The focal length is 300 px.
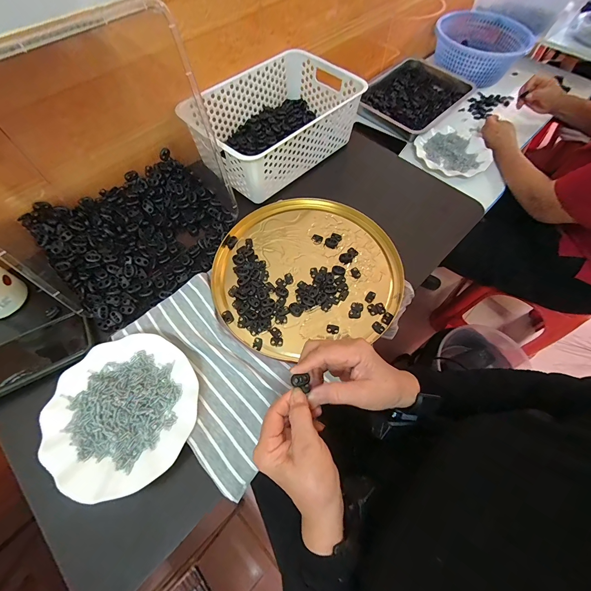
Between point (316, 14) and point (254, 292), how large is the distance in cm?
103.2

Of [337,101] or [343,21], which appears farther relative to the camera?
[343,21]

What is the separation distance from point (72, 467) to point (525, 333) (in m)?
1.56

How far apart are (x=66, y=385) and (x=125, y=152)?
0.39 m

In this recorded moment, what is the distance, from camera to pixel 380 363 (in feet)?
1.06

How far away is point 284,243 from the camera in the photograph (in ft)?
1.67

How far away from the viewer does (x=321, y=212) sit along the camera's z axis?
1.775 ft

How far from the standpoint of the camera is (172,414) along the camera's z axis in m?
0.37

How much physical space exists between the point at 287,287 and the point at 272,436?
0.23m

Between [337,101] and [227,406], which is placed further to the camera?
[337,101]

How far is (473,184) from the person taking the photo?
2.406ft

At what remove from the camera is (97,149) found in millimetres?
483

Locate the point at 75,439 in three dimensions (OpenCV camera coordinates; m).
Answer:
(-0.267, 0.175, 0.360)

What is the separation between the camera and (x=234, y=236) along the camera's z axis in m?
0.52

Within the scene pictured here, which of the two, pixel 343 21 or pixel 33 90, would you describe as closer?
pixel 33 90

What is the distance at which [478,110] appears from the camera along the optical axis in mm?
902

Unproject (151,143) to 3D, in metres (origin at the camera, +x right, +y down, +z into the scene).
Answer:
(-0.256, -0.269, 0.526)

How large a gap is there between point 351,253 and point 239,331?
221mm

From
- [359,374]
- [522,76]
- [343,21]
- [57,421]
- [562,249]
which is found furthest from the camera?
[522,76]

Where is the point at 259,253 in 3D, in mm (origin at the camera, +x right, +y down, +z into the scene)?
(-61, -70, 499)

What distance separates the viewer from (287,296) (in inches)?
18.19

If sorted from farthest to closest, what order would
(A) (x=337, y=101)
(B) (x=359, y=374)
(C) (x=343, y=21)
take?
(C) (x=343, y=21) → (A) (x=337, y=101) → (B) (x=359, y=374)

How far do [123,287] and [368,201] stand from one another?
745 mm
